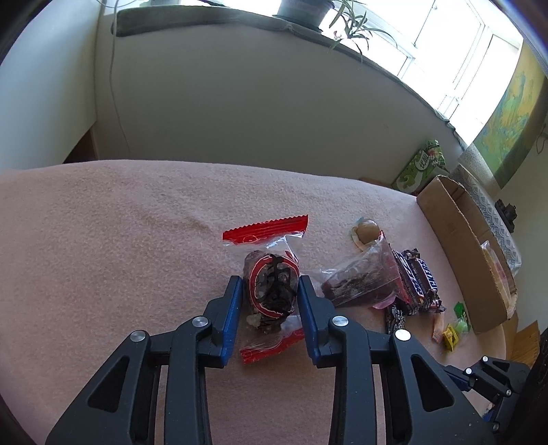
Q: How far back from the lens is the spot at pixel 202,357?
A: roughly 6.4 cm
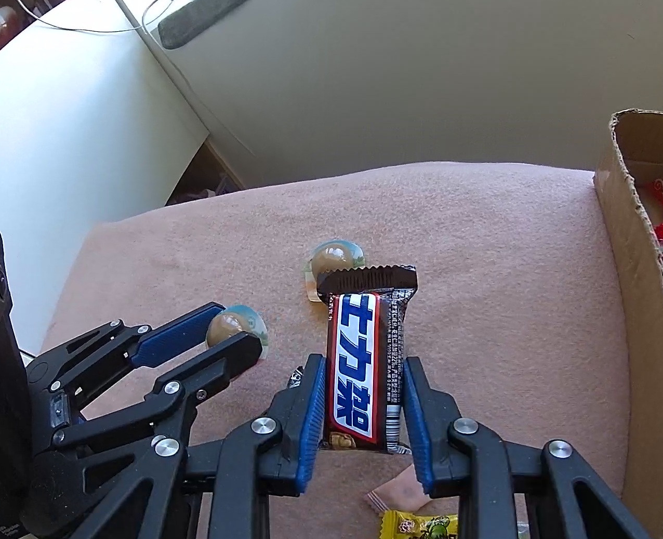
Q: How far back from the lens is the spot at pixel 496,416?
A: roughly 12.4 cm
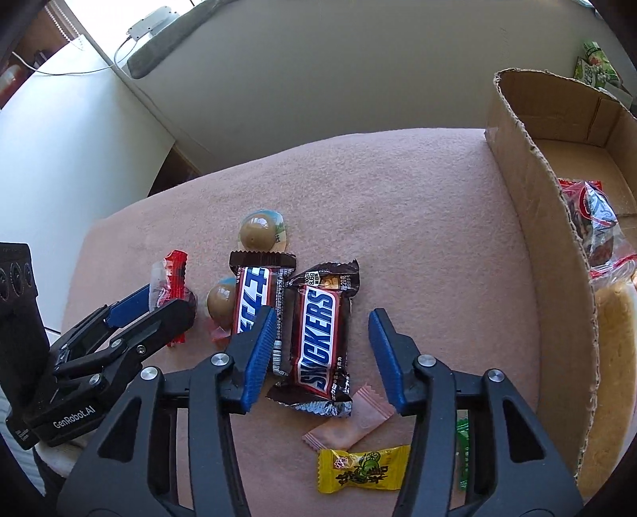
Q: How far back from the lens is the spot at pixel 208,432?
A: roughly 4.5 cm
